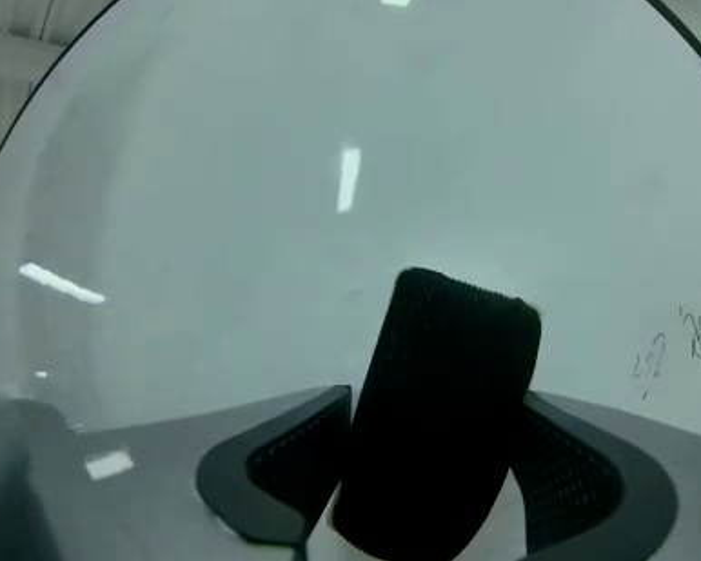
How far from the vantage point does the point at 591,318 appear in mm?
91

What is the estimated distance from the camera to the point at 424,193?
0.12m

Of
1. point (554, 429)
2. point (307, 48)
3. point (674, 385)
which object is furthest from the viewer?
point (307, 48)

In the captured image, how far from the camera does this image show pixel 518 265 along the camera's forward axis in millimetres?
103

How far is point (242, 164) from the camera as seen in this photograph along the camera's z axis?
143 millimetres

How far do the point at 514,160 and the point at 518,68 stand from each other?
0.06 metres

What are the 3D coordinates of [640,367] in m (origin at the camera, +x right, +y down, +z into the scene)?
(0.135, 0.047, 0.082)

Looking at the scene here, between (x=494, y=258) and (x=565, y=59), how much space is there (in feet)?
0.44

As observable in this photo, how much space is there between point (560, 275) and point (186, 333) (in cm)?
19.0

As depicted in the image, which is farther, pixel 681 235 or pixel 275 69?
pixel 275 69

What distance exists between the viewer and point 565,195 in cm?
9.7

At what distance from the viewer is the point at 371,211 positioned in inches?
4.80

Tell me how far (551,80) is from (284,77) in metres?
0.15

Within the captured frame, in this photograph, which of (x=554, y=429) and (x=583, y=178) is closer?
(x=554, y=429)

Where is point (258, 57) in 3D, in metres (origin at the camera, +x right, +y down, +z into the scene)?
(-0.067, -0.138, 0.149)

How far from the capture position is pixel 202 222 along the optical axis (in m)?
0.15

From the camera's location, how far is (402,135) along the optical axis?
12.0cm
